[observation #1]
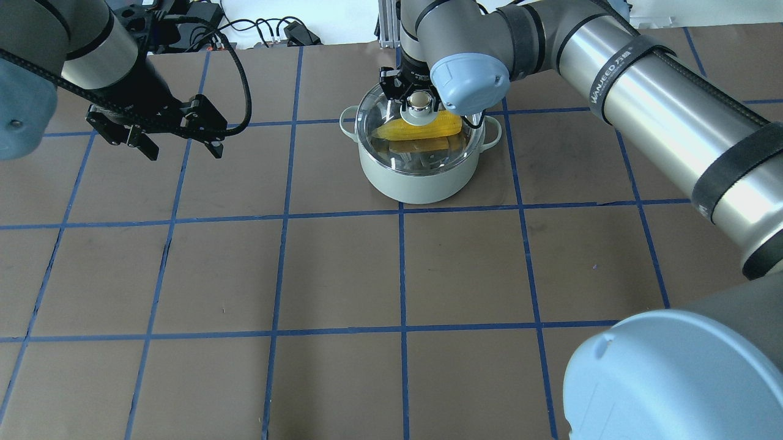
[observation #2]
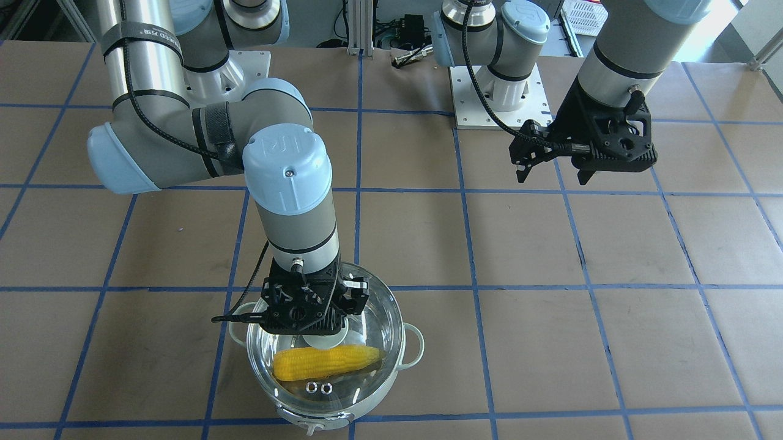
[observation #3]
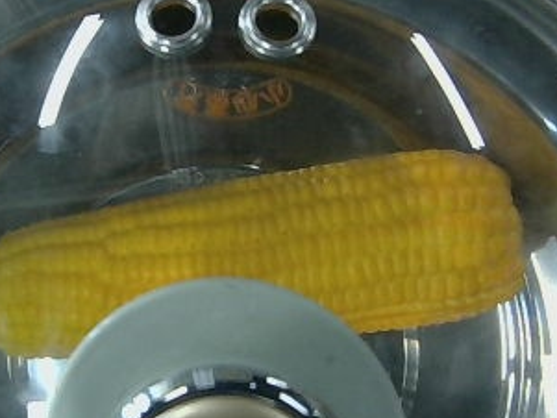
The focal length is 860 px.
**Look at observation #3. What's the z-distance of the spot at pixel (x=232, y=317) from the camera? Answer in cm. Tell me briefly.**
Looks like 16.6 centimeters.

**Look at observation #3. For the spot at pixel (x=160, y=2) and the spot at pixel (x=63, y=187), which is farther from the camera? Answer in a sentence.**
The spot at pixel (x=63, y=187) is further.

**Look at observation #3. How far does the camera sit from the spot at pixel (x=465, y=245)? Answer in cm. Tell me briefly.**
23.8 centimeters, roughly.

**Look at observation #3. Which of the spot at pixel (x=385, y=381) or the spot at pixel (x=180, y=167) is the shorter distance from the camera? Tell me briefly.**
The spot at pixel (x=385, y=381), I think.

